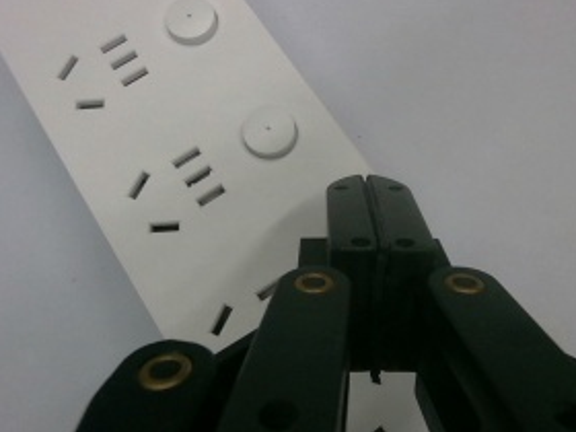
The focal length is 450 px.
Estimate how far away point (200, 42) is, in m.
0.129
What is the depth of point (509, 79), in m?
0.159
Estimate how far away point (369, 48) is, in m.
0.162
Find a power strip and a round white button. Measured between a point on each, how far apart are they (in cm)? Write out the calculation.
Power strip: at (200, 142), depth ≈ 12.3 cm
Round white button: at (192, 17), depth ≈ 13.0 cm
Difference in the image plane ≈ 3.9 cm
Depth difference = 13.0 − 12.3 = 0.7 cm
Distance = √(difference in the image plane² + depth difference²) = √(3.9² + 0.7²) = 4.0 cm
